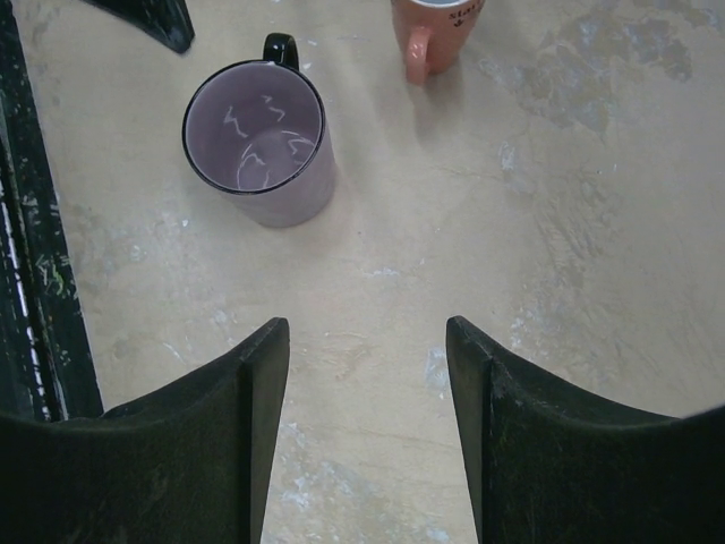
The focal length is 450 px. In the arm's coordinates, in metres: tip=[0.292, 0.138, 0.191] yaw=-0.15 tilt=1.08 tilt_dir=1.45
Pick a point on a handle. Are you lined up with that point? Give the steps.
Handle: pixel (280, 45)
Going straight down, the gripper lands at: (380, 344)
Gap right in the picture ≈ -0.062 m
Gap up in the picture ≈ 0.190 m
Picture right, in the arm's axes = (cos(yaw), sin(yaw)) = (cos(-0.15), sin(-0.15)) = (0.989, -0.149)
Picture up, in the arm's axes = (-sin(yaw), cos(yaw)) = (0.149, 0.989)
Move = gap right * picture right + gap up * picture up = -0.062 * (0.989, -0.149) + 0.190 * (0.149, 0.989) = (-0.033, 0.197) m
Target = tip + move = (0.292, 0.138) + (-0.033, 0.197) = (0.259, 0.335) m
Distance to move = sqrt((-0.033)^2 + 0.197^2) = 0.200 m
Lined up (within 0.02 m)? 0.200 >= 0.02, so no
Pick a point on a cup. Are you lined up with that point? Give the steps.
Cup: pixel (255, 133)
Going straight down, the gripper lands at: (380, 344)
Gap right in the picture ≈ -0.092 m
Gap up in the picture ≈ 0.157 m
Picture right, in the arm's axes = (cos(yaw), sin(yaw)) = (cos(-0.15), sin(-0.15)) = (0.989, -0.149)
Picture up, in the arm's axes = (-sin(yaw), cos(yaw)) = (0.149, 0.989)
Move = gap right * picture right + gap up * picture up = -0.092 * (0.989, -0.149) + 0.157 * (0.149, 0.989) = (-0.068, 0.169) m
Target = tip + move = (0.292, 0.138) + (-0.068, 0.169) = (0.224, 0.307) m
Distance to move = sqrt((-0.068)^2 + 0.169^2) = 0.182 m
Lined up (within 0.02 m)? 0.182 >= 0.02, so no
